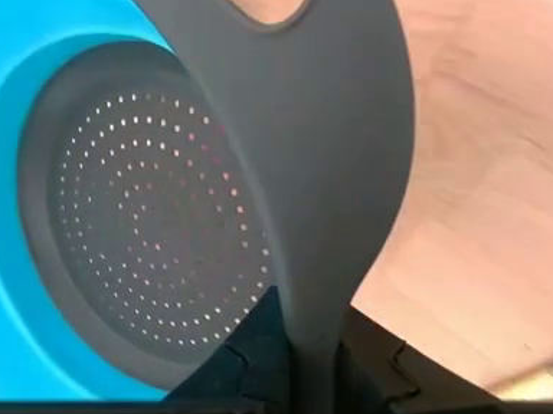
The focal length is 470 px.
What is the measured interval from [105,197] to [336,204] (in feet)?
0.41

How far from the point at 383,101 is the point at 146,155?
0.371 feet

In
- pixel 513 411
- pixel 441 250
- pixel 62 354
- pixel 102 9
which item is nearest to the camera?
pixel 513 411

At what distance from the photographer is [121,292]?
18.0 cm

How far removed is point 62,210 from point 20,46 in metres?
0.06

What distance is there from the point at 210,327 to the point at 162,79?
0.09 meters

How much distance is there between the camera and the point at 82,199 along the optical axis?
0.18 m

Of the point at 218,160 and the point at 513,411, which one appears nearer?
the point at 513,411

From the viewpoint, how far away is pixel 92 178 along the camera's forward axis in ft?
0.57

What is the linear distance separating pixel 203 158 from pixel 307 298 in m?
0.08

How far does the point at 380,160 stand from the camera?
7.0 cm

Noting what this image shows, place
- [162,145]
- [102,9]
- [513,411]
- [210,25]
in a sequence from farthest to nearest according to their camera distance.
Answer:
[162,145] > [102,9] > [210,25] > [513,411]

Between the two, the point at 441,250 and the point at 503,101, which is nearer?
the point at 503,101

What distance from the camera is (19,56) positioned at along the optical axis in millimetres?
154

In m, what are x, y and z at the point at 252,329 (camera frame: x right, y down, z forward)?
(-0.004, 0.021, 0.079)

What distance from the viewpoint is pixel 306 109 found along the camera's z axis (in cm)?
7.3

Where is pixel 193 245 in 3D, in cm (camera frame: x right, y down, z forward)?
(-2.9, 1.3, 16.0)

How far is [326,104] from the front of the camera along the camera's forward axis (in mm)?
71

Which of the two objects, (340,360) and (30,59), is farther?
(30,59)

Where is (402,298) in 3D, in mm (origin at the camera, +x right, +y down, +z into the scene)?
(71, 52, 266)

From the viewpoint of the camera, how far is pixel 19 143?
0.18m

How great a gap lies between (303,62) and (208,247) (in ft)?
0.32

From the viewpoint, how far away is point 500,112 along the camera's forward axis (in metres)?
0.21
